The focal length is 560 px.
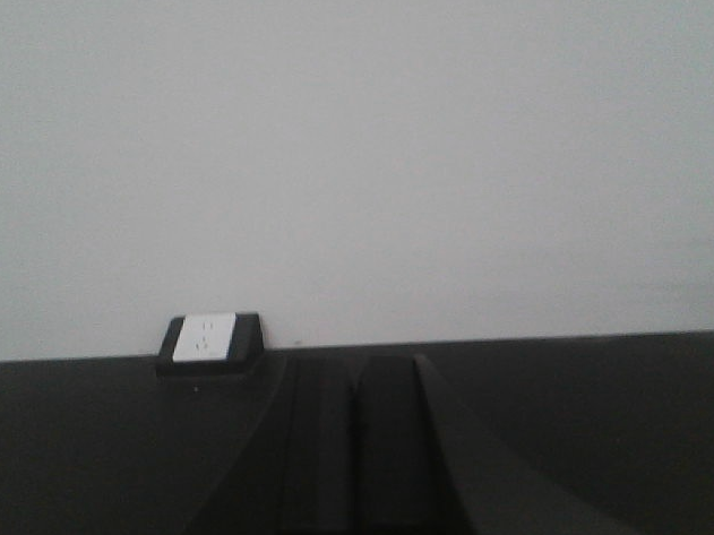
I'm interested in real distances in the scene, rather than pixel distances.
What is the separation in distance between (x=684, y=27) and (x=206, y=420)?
0.783 m

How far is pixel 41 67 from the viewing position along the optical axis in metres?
0.821

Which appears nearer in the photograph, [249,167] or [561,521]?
[561,521]

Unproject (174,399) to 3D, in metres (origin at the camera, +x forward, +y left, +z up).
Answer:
(0.778, 0.250, -0.182)

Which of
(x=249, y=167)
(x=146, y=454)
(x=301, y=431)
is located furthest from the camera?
(x=249, y=167)

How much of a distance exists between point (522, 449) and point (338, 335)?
0.365 m

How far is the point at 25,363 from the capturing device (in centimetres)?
96.6

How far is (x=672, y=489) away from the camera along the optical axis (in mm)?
516

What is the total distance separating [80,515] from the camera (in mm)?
571

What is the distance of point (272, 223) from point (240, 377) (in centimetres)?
23.2

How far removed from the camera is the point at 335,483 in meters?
0.082

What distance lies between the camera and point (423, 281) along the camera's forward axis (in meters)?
0.845

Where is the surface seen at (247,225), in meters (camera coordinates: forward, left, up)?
(0.852, 0.167, 0.064)

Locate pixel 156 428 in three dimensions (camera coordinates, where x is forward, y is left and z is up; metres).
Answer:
(0.713, 0.251, -0.202)

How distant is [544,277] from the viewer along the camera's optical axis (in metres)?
0.820

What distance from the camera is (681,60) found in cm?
71.6

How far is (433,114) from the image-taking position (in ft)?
2.537

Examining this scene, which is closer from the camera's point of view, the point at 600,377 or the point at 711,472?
the point at 711,472

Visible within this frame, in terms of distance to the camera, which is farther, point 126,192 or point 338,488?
point 126,192

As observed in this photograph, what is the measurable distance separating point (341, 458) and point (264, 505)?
15 mm

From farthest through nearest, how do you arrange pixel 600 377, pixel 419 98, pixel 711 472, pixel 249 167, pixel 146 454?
pixel 249 167, pixel 419 98, pixel 600 377, pixel 146 454, pixel 711 472

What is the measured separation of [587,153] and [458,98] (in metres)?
0.190

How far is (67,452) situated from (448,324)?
1.758 feet
